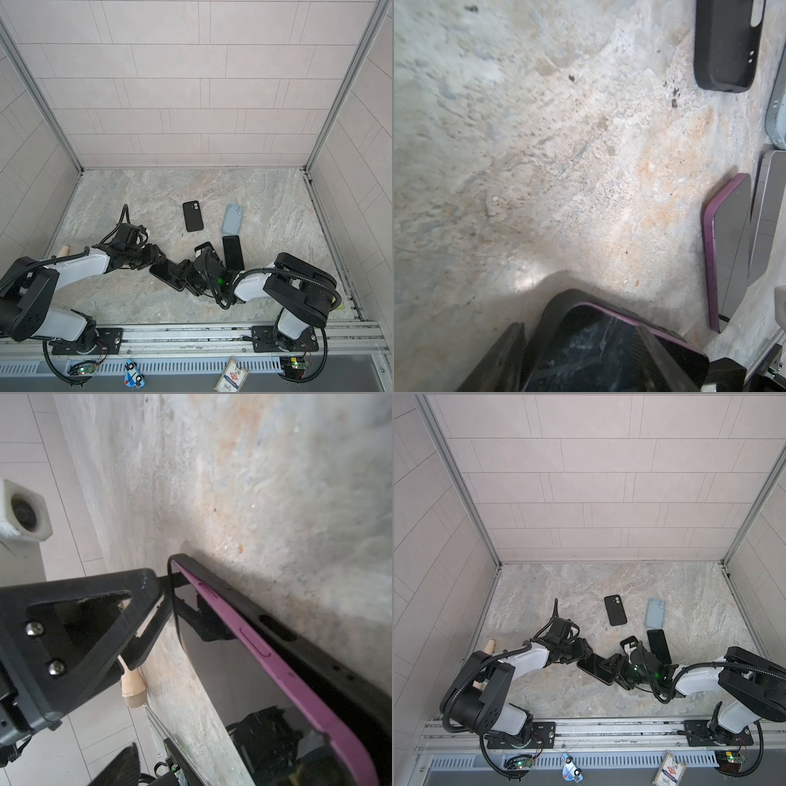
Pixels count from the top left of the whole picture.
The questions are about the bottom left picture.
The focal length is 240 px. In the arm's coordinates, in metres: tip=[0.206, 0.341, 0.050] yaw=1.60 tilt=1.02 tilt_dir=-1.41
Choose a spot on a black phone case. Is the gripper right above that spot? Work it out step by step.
Black phone case: at (362, 692)
Going straight down, the gripper lands at: (293, 715)
Error right in the image ≈ 0.023 m
Error up in the image ≈ 0.038 m
Image right, in the arm's axes = (cos(yaw), sin(yaw)) = (cos(1.60), sin(1.60)) = (-0.029, 1.000)
Image up, in the arm's axes = (-sin(yaw), cos(yaw)) = (-1.000, -0.029)
Move = error right × image right + error up × image up = 0.023 × (-0.029, 1.000) + 0.038 × (-1.000, -0.029) = (-0.039, 0.022) m
Target = tip + move = (0.206, 0.341) + (-0.039, 0.022) = (0.167, 0.363) m
Distance to move = √((-0.039)² + 0.022²) = 0.045 m
Lined up (within 0.02 m)? 0.045 ≥ 0.02, so no
